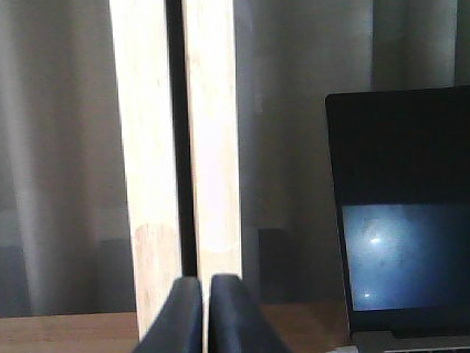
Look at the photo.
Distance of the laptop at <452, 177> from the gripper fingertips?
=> 419 millimeters
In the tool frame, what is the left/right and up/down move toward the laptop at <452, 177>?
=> right by 222 millimeters, down by 106 millimeters
